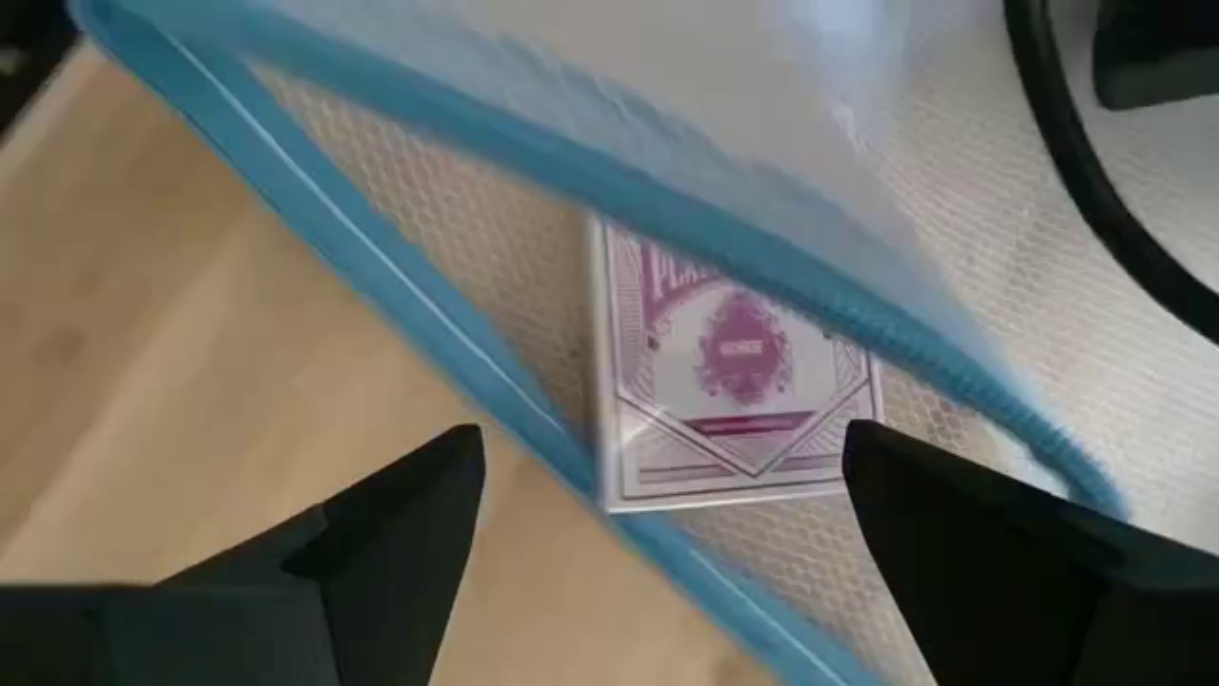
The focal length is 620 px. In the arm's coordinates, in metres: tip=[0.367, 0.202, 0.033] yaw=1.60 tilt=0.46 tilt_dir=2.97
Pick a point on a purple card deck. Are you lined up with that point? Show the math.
Purple card deck: pixel (734, 372)
Spot straight below the gripper: (642, 439)
Offset right in the image ≈ 0.022 m
Offset up in the image ≈ 0.016 m
Image right, in the arm's axes = (cos(yaw), sin(yaw)) = (cos(1.60), sin(1.60)) = (-0.029, 1.000)
Image up, in the arm's axes = (-sin(yaw), cos(yaw)) = (-1.000, -0.029)
Move = offset right × image right + offset up × image up = 0.022 × (-0.029, 1.000) + 0.016 × (-1.000, -0.029) = (-0.017, 0.022) m
Target = tip + move = (0.367, 0.202) + (-0.017, 0.022) = (0.350, 0.224) m
Length of the move = √((-0.017)² + 0.022²) = 0.028 m
Lined up (within 0.02 m)? 0.028 ≥ 0.02, so no
